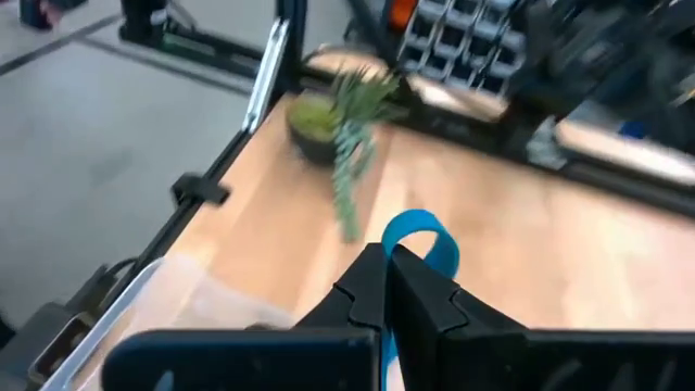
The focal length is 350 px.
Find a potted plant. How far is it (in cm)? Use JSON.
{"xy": [331, 120], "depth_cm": 40.4}
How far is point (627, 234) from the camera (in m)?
0.481
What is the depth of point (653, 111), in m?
0.278
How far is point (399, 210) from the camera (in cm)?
43.1
